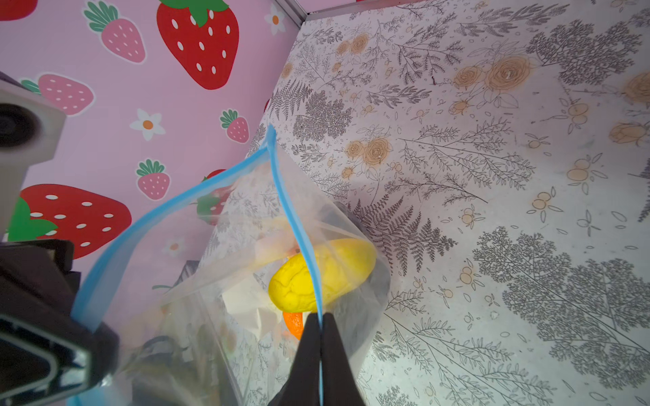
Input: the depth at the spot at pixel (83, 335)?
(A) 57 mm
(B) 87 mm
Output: B
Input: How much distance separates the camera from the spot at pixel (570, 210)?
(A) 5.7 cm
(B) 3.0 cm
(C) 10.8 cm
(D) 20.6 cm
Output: D
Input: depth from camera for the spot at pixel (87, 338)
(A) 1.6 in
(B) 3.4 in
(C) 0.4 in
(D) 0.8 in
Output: B
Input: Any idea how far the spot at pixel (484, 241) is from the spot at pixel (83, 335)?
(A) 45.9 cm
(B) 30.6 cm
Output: B
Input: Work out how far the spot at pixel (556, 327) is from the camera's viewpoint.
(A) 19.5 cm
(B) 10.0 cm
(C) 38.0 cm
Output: A
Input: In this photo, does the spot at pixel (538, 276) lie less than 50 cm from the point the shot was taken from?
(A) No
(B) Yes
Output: B
